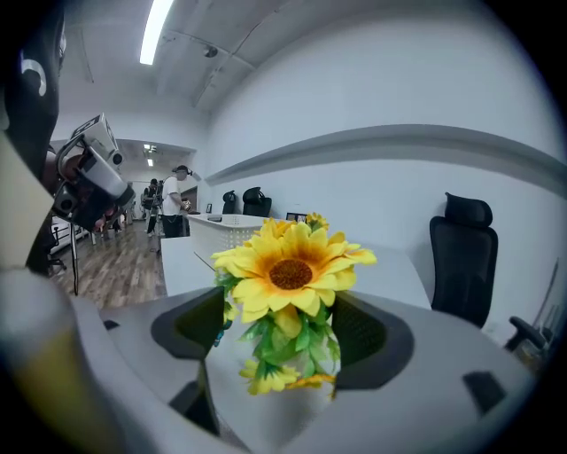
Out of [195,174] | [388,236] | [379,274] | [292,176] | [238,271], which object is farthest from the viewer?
[195,174]

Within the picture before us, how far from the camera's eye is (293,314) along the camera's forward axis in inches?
2.77

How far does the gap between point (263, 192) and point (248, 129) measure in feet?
2.655

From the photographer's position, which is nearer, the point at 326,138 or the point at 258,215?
the point at 326,138

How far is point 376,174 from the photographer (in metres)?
0.718

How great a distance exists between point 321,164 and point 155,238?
3337 millimetres

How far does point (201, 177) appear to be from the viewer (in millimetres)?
2448

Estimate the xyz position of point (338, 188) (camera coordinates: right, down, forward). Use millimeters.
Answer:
(442, -269, 899)

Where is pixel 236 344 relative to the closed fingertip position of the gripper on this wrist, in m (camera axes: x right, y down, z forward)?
(-0.051, 0.117, 0.043)

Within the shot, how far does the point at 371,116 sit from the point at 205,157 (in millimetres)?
2765

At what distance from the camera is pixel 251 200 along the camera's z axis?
1.326 m

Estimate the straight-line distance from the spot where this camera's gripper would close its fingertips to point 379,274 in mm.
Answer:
449

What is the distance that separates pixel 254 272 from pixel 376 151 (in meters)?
1.039

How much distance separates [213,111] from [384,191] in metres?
3.346

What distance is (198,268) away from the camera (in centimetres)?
34.1

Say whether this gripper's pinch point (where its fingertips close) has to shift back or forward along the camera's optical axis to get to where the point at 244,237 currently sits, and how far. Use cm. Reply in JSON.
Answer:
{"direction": "forward", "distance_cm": 15.9}

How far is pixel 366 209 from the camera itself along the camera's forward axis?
30.76 inches

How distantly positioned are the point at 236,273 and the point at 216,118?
3103 mm

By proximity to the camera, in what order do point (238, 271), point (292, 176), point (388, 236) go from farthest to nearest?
1. point (292, 176)
2. point (388, 236)
3. point (238, 271)

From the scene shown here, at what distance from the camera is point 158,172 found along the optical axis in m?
3.197

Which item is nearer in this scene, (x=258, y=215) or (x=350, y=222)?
(x=350, y=222)

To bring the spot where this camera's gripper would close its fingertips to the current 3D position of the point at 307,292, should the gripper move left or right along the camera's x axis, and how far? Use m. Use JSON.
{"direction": "right", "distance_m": 0.024}

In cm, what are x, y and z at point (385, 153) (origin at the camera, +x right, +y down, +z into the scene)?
(68.9, -45.9, 65.6)

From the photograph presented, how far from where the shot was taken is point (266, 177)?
1404 millimetres

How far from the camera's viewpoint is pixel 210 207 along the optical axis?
2525mm

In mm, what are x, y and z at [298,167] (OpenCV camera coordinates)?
(179, -518, 1120)

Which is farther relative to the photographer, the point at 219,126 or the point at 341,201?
the point at 219,126
